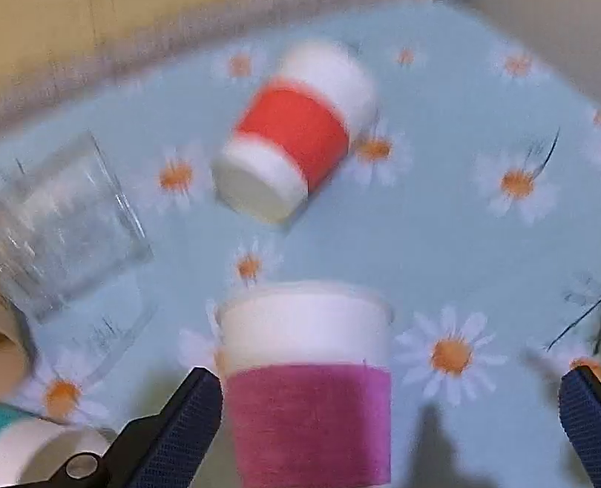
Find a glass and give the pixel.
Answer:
(65, 228)

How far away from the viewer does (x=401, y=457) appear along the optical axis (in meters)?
0.187

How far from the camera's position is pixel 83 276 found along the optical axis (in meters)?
0.253

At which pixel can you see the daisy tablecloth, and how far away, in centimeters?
(466, 228), 25.8 centimeters

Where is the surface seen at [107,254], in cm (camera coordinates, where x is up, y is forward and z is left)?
(-0.6, 26.4, 12.0)

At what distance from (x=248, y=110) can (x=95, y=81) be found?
1.652 ft

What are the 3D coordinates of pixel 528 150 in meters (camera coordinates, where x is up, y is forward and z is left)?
(0.068, 0.294, -0.161)

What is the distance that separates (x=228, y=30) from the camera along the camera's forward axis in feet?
2.146

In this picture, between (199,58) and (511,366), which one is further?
(199,58)

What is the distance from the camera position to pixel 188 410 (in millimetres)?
99

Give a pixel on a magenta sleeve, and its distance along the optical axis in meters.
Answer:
(310, 414), 0.144 meters

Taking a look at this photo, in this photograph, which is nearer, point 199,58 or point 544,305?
point 544,305

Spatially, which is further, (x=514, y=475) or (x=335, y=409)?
(x=514, y=475)

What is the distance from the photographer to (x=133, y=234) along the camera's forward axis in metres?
0.274

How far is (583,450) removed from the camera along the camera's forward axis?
0.084 meters

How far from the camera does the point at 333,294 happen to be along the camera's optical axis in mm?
162

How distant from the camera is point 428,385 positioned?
0.676ft

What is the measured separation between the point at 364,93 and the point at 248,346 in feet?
0.549

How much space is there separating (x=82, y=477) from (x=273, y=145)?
0.188m

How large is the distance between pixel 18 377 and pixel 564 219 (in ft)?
1.135

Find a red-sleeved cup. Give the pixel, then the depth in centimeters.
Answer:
(295, 132), 23.7 centimeters
